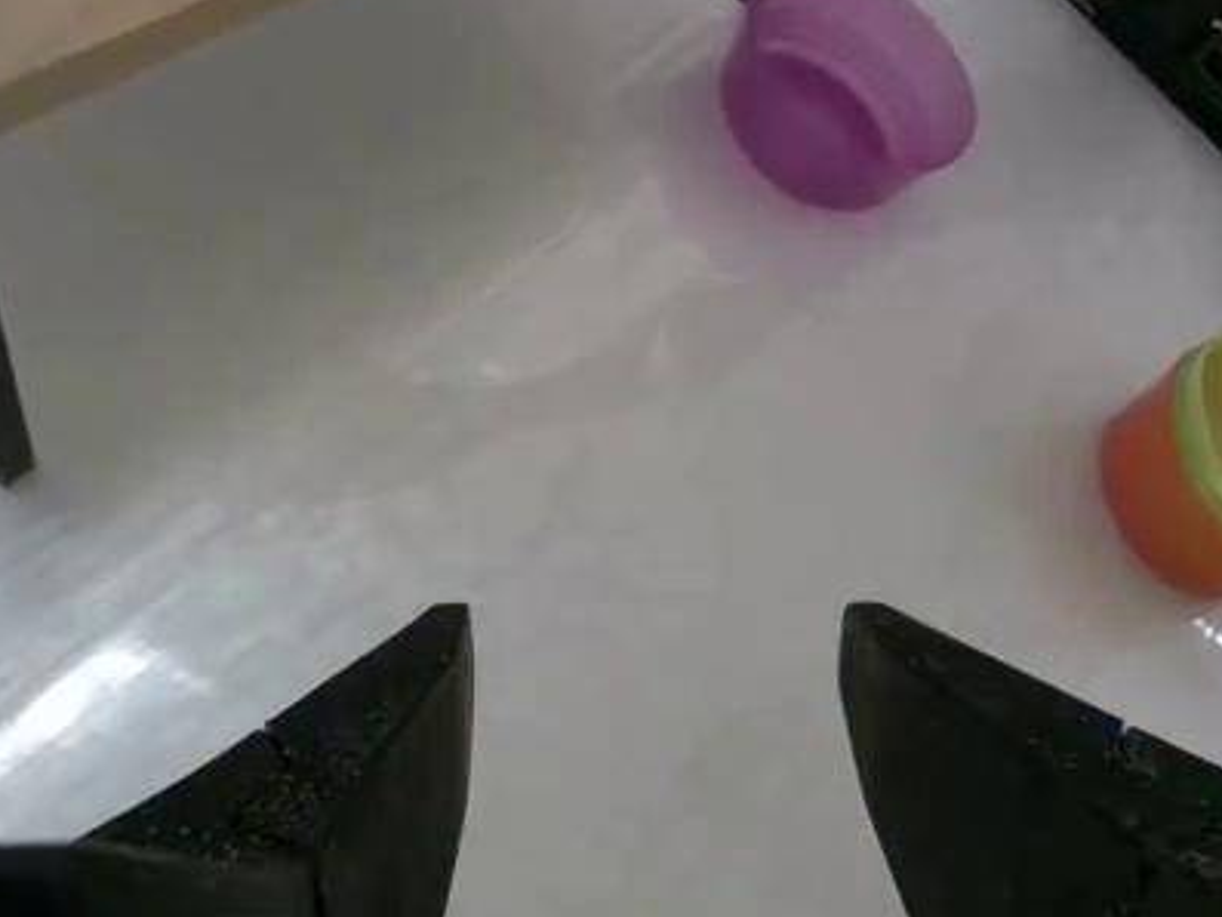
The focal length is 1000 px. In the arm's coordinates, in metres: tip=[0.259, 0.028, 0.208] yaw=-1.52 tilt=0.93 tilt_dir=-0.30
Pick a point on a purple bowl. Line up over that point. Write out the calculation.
Purple bowl: pixel (851, 103)
Going straight down, the gripper lands at: (295, 878)
Error right in the picture ≈ 0.211 m
Error up in the picture ≈ 0.355 m
Picture right, in the arm's axes = (cos(yaw), sin(yaw)) = (cos(-1.52), sin(-1.52)) = (0.051, -0.999)
Picture up, in the arm's axes = (-sin(yaw), cos(yaw)) = (0.999, 0.051)
Move = error right × picture right + error up × picture up = 0.211 × (0.051, -0.999) + 0.355 × (0.999, 0.051) = (0.365, -0.193) m
New position = tip + move = (0.259, 0.028) + (0.365, -0.193) = (0.624, -0.165) m
Length of the move = √(0.365² + (-0.193)²) = 0.413 m
Lined up to begin with (within 0.02 m)? 0.413 ≥ 0.02, so no
